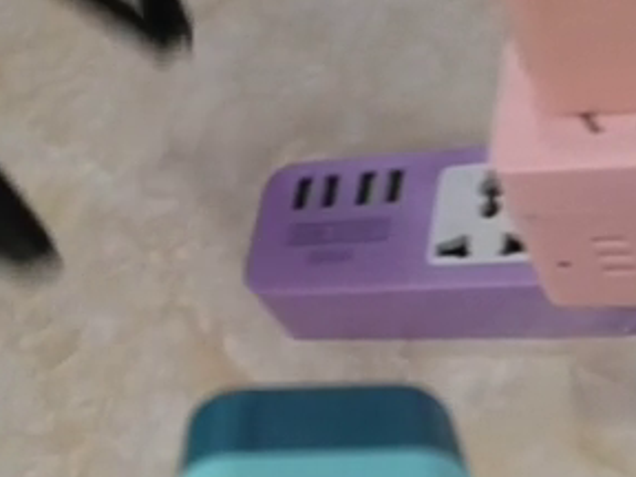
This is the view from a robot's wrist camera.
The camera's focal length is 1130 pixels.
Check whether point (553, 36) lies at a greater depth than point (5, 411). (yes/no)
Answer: no
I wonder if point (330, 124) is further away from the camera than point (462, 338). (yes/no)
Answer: yes
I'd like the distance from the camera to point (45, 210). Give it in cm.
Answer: 44.6
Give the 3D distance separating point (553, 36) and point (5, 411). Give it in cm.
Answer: 25.7
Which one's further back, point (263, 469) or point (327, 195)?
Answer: point (327, 195)
